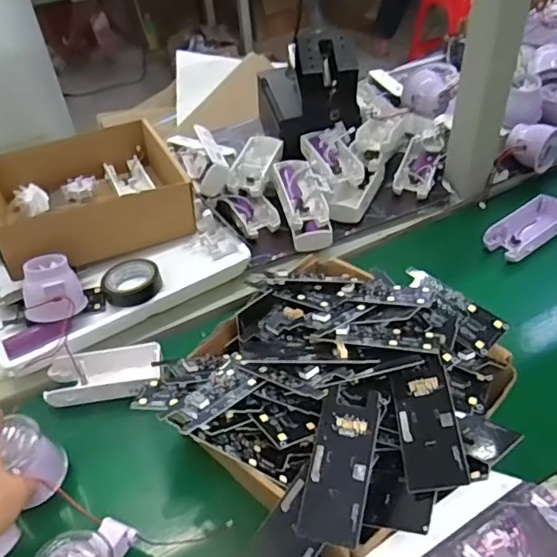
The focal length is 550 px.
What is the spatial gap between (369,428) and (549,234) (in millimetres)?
388

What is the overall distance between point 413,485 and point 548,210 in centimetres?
42.9

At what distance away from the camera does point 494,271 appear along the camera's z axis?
0.63 metres

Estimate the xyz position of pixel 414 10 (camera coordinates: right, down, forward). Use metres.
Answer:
(0.571, -1.126, 2.362)

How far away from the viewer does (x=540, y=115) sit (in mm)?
732

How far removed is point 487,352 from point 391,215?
256mm

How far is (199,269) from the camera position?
1.964 ft

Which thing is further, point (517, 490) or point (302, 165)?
point (302, 165)

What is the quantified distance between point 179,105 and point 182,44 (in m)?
0.96

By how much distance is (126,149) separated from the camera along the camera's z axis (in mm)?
725

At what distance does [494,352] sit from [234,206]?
33.9 cm

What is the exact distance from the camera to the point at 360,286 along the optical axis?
1.644 ft

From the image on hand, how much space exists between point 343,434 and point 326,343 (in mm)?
79

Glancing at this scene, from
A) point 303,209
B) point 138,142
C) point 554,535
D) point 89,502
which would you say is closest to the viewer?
point 554,535

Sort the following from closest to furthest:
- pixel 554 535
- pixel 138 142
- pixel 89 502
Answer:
1. pixel 554 535
2. pixel 89 502
3. pixel 138 142

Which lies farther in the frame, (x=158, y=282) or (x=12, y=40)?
(x=12, y=40)

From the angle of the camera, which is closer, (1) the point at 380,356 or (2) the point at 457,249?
(1) the point at 380,356

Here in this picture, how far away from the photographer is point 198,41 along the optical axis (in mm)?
2463

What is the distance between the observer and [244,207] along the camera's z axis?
0.66 metres

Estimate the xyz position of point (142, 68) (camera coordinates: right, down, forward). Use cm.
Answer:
(-66.8, -103.3, 271.9)

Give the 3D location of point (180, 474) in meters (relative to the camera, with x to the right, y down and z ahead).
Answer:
(-0.096, 0.193, 0.535)

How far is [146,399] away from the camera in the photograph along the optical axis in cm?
42.5

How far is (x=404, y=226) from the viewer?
2.181 feet
